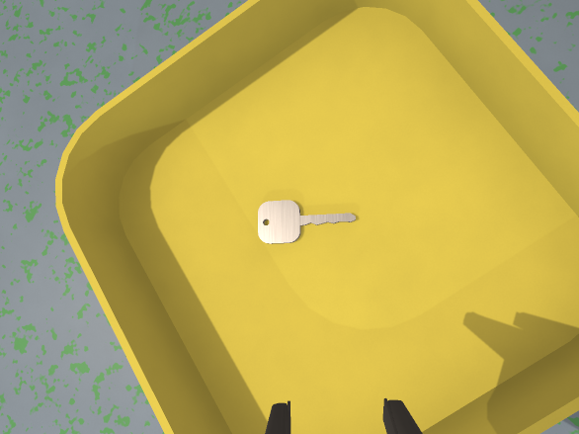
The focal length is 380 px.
Straight-line distance, the bin at x=380, y=295 to the surface at x=439, y=75: 13 cm.
Along the camera's viewing axis, the bin at x=380, y=295 is 22 cm out.
The key at x=289, y=221 has a depth from the camera of 23 cm.
The surface at x=91, y=215 and the key at x=289, y=221 sit about 12 cm from each other.
In the real scene, the surface at x=100, y=341 and the surface at x=421, y=148 are separated by 23 cm, point to point.
